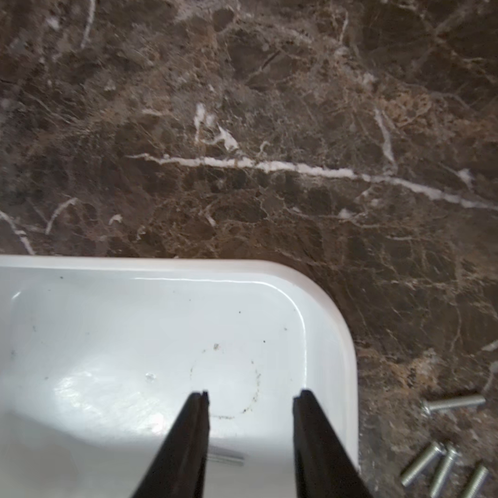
In the wrist camera view, aligning the jaws with the slender silver-grey metal screw located at (436, 449) takes a move of 0.111 metres right and 0.100 metres down.
In the gripper's forward direction, the gap from the tips to the white tray located at (60, 354) measures 0.113 metres.
The fingertips would draw level with the slender silver-grey metal screw located at (436, 449) after a forward move of 0.050 metres.
In the left-right direction, the white tray located at (60, 354) is displaced from the claw by 0.143 metres left.
